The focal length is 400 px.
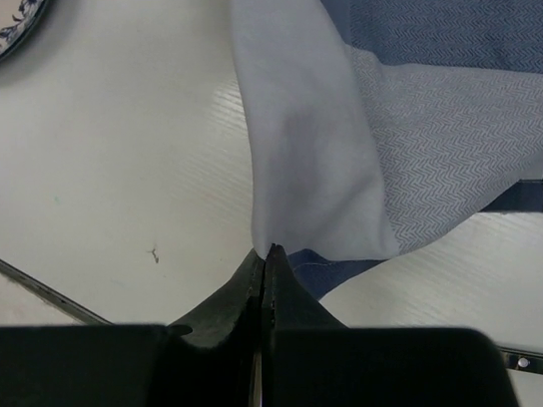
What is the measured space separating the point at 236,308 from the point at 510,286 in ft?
0.834

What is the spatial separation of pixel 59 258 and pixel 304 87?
0.273m

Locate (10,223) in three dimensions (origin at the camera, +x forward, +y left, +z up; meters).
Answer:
(0.358, 0.235, -0.018)

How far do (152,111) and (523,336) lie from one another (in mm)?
326

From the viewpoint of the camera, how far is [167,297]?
32.6 cm

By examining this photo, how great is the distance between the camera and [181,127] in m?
0.319

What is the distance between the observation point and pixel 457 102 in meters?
0.243

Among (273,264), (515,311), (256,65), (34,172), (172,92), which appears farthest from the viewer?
(34,172)

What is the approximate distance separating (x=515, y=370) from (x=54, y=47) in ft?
1.456

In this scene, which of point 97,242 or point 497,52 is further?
point 97,242

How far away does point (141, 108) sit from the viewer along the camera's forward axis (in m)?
0.326

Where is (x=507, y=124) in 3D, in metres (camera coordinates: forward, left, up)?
(0.232, -0.143, 0.048)

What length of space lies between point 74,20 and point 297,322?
36.0 centimetres

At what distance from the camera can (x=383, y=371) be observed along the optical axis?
0.102 ft

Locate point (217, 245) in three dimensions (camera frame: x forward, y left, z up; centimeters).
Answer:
(31.6, 4.3, -3.4)

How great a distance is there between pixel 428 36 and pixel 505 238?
0.485 feet

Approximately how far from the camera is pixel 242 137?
1.007ft

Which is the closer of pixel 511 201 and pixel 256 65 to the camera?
pixel 256 65

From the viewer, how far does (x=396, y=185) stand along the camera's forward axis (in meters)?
0.234

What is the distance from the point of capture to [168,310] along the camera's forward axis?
0.326 metres

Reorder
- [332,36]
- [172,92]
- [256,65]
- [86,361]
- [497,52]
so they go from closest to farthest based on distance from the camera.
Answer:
1. [86,361]
2. [256,65]
3. [332,36]
4. [497,52]
5. [172,92]

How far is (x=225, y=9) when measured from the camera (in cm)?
30.5

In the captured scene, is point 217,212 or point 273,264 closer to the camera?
point 273,264
